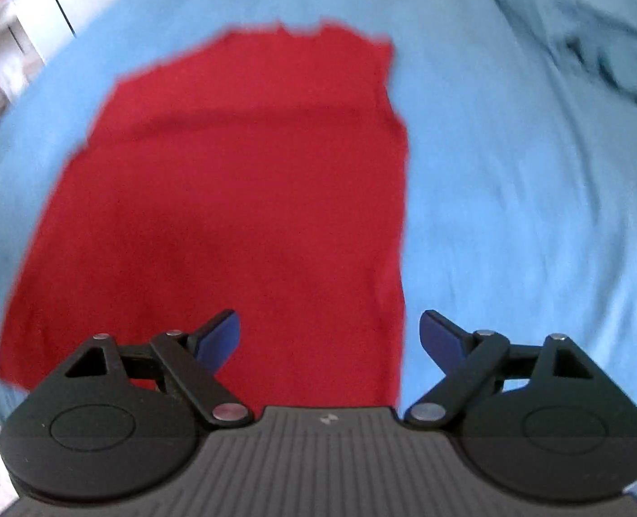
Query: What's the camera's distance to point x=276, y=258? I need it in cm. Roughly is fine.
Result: 29 cm
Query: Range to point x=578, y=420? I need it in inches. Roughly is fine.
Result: 2 in
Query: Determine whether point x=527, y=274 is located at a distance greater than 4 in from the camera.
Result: yes
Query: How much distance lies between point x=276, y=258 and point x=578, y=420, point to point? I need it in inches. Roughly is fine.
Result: 10 in
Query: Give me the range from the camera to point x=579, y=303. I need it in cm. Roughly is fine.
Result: 23 cm
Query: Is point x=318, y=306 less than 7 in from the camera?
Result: no
